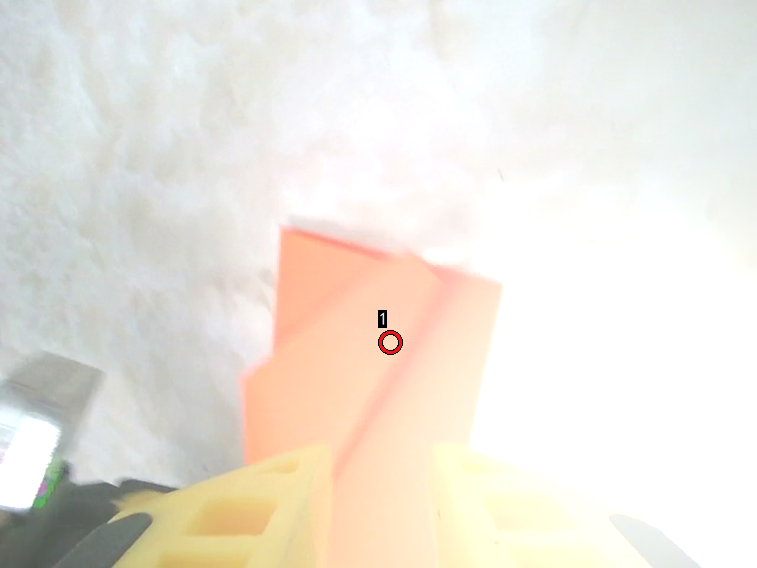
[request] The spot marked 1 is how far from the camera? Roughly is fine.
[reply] The spot marked 1 sits about 6 inches away.
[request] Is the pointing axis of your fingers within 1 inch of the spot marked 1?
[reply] yes
